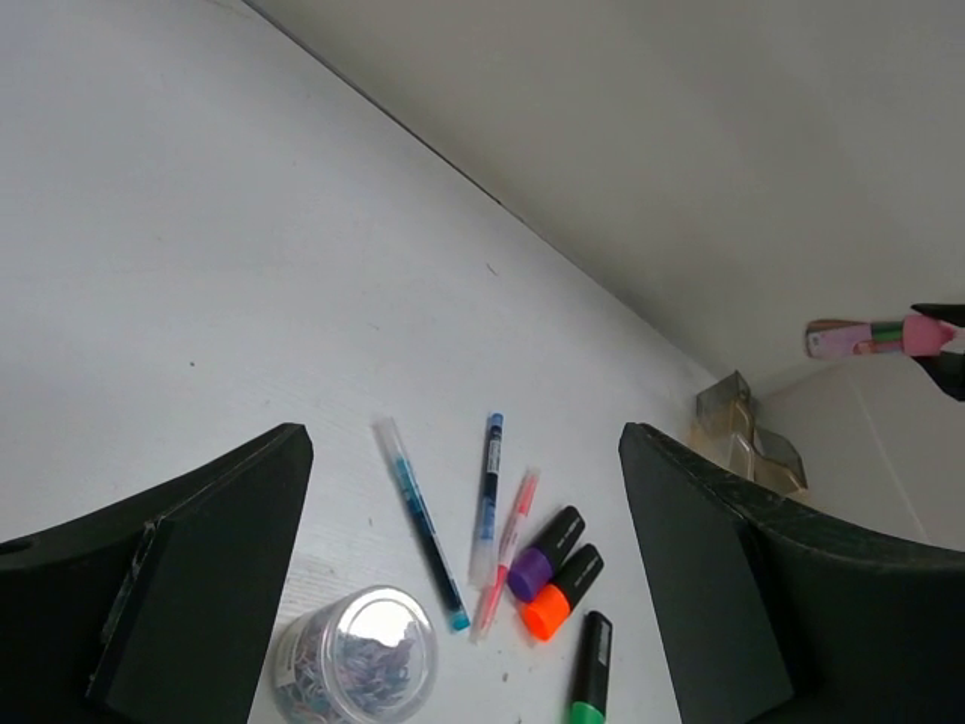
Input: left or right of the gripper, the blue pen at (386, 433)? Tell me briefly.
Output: Left, judging by the image.
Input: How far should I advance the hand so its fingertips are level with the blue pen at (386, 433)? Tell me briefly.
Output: Around 13.4 centimetres to go.
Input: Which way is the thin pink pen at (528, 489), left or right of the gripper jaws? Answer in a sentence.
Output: I'd say right.
